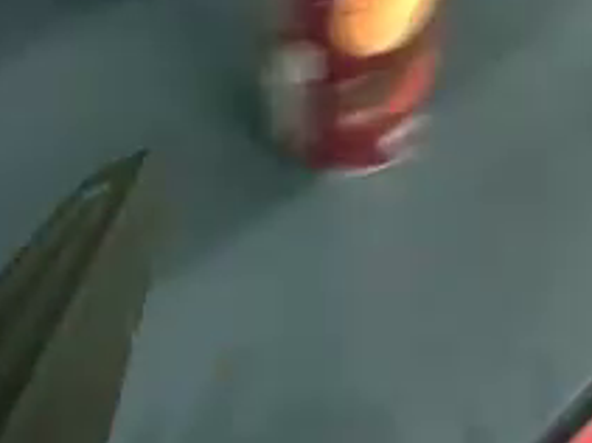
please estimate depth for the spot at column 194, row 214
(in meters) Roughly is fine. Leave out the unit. 0.37
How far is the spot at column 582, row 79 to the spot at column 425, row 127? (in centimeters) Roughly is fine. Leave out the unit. 8
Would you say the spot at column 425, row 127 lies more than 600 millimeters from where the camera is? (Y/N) N
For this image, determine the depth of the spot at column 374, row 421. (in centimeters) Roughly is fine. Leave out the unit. 31
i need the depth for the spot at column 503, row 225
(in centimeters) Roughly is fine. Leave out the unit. 35
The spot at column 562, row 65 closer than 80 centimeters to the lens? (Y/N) Y
